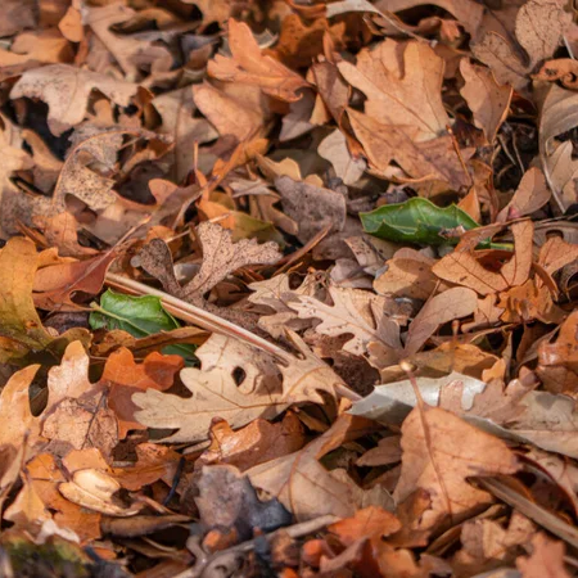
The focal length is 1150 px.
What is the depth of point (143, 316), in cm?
60.8
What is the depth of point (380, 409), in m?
0.537
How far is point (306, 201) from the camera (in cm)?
65.8
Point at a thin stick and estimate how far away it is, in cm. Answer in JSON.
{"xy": [198, 316], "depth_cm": 60.0}
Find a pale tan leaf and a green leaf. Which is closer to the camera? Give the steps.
Pale tan leaf: at (215, 392), depth: about 55.3 cm
Green leaf: at (416, 222), depth: about 61.8 cm
Compare the depths: 55.3 < 61.8
Closer: pale tan leaf
